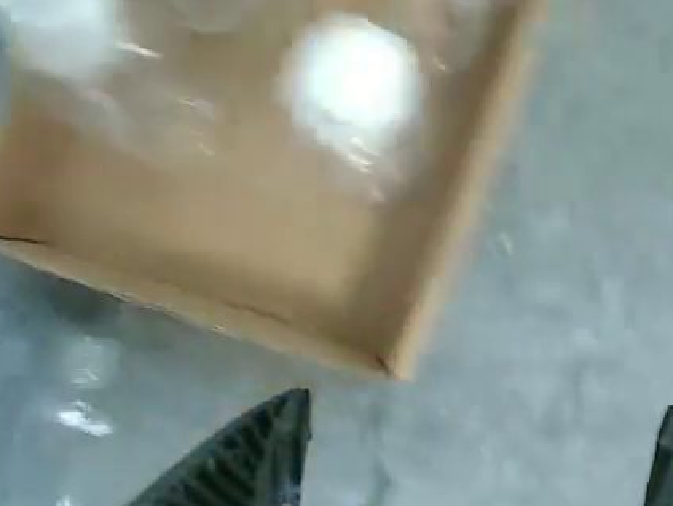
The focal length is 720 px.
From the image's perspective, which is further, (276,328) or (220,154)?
(220,154)

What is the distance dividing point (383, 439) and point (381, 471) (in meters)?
0.012

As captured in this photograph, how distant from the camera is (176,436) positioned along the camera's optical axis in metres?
0.274

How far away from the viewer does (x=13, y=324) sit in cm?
27.7

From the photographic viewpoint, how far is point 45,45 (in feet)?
0.518

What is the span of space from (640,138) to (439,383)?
0.119m

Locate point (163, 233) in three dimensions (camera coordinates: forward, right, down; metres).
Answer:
(0.273, -0.064, -0.007)

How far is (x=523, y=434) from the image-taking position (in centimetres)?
26.5

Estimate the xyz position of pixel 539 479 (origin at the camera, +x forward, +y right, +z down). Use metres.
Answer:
(0.264, 0.077, 0.086)

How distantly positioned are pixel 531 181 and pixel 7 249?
7.18 inches

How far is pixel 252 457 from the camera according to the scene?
107mm

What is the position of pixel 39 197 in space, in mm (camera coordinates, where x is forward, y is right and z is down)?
(267, -106, -20)

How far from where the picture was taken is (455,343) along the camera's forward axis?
26.7 cm

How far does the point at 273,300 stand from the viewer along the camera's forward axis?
271 mm

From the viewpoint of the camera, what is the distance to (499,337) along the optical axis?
0.266 meters

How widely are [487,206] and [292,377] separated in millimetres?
98

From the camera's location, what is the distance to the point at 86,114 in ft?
0.901

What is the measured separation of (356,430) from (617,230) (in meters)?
0.124

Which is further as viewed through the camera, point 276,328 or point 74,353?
point 74,353

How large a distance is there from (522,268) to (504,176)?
0.035 metres
